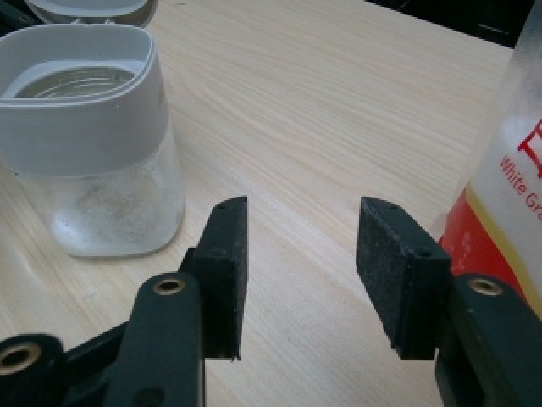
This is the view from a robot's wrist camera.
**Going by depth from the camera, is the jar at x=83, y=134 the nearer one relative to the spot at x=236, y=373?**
yes

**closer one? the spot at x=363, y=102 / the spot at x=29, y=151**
The spot at x=29, y=151, I think.

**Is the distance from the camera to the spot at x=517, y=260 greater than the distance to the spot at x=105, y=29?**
no

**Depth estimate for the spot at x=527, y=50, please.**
Looks like 13.6cm.

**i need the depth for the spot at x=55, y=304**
It's about 19.1cm away.

